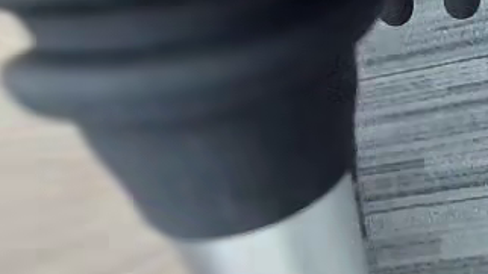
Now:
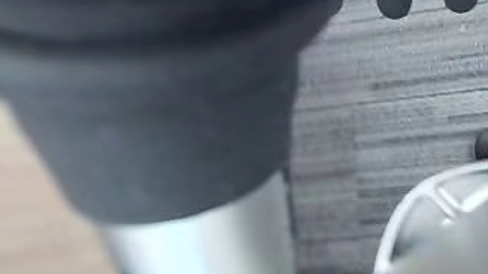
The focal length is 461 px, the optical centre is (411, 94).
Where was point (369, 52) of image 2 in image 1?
hidden
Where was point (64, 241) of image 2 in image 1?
[63, 245]
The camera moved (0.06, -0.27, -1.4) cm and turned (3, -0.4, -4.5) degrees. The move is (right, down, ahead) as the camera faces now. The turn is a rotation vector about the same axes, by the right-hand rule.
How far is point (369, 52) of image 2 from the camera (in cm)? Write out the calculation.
Same point in image 1: hidden, so can't triangulate
Depth ≈ 64.6 cm
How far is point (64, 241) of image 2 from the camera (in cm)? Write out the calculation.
Same point in image 1: (63, 245)
Lens distortion: small
With the camera's turn undone = (63, 245) rotated by (-3, 0.4, 4.5) degrees = (50, 243)
Parallax in x = 50 - 64 = -14 px
Pixels from centre = 50 - 411 = -361 px
Depth = (focal length × move right - pixels from centre × move ahead) / parallax = (461 × 0.06 - (-361) × (-1.4)) / (-14) = (27.66 - 505.4) / (-14) = -477.74 / (-14) = 34.1 cm
